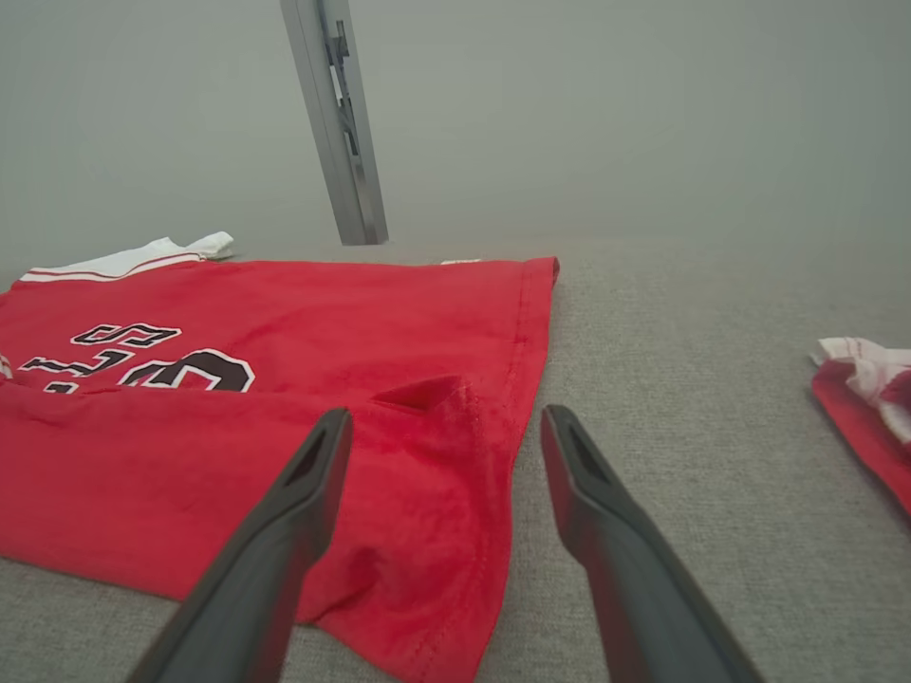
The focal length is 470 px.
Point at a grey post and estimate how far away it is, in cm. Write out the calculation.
Location: (337, 124)
Edges: (310, 125), (367, 115)
Size in the image = sqrt((367 - 310)^2 + (125 - 115)^2) = 58 px
True size: about 7.6 cm
Depth = focal length * true size / size in the image = 470 * 7.6 / 58 = 61.6 cm
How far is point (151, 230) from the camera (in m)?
0.731
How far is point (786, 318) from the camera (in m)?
0.247
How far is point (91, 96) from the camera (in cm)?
61.4
